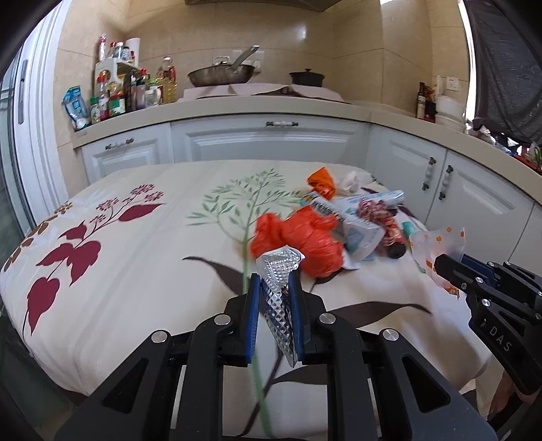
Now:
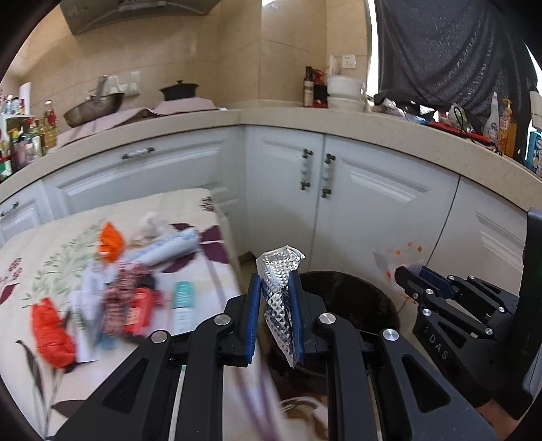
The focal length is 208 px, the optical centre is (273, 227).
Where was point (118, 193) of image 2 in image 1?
[254, 155]
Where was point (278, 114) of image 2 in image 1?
[410, 122]
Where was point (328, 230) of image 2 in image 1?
[436, 227]
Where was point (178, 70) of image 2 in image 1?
[298, 58]
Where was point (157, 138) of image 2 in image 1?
[298, 116]
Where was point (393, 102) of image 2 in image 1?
[488, 130]
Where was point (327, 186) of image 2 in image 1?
[444, 190]
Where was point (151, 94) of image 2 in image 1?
[271, 75]
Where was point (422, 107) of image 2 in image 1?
[509, 139]
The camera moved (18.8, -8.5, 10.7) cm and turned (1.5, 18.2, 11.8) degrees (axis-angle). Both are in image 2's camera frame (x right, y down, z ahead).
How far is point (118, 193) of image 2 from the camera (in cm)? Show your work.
Same point in image 1: (254, 155)
Lens distortion: too large to triangulate
Depth by eye ≈ 56.1 cm
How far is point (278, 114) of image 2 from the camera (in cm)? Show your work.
Same point in image 1: (410, 122)
Lens distortion: too large to triangulate
Depth by eye ≈ 55.9 cm
